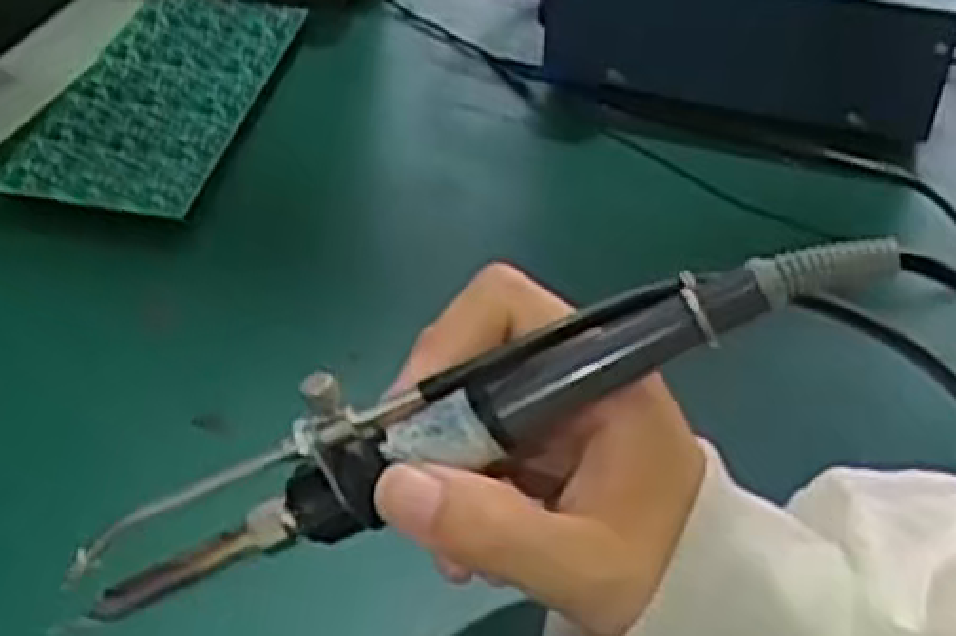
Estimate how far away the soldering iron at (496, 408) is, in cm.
29.5
